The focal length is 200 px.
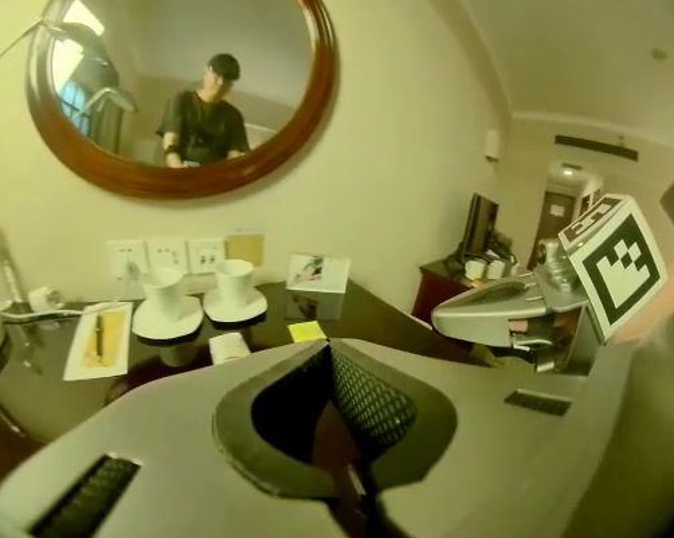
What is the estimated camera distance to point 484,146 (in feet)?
4.717

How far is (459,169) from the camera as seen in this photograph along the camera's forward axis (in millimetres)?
1185

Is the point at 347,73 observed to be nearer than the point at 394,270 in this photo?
Yes

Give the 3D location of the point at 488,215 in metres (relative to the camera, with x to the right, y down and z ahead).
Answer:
(1.131, -0.360, 1.283)

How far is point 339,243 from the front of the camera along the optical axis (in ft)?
2.327

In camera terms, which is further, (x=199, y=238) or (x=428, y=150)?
(x=428, y=150)

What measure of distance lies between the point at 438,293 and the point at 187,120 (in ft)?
4.258

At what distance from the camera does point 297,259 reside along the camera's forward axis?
55.0 centimetres

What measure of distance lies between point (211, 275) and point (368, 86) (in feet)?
2.583

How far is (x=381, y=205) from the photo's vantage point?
78.3 cm

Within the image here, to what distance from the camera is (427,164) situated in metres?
0.900

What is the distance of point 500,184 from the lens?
2.243 meters

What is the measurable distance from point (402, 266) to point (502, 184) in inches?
109.17

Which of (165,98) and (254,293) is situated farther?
(254,293)

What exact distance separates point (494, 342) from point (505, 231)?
372.0 cm

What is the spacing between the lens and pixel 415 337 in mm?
468

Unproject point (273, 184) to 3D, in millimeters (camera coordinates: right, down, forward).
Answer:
(-169, -220, 486)

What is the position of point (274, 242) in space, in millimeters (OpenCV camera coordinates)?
(-177, -74, 555)

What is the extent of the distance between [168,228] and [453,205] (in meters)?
1.531

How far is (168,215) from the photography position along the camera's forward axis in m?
0.358

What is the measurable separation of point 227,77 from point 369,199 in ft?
1.947

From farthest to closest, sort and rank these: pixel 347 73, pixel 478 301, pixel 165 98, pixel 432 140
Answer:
1. pixel 432 140
2. pixel 347 73
3. pixel 165 98
4. pixel 478 301

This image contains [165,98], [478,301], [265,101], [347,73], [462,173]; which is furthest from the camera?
[462,173]
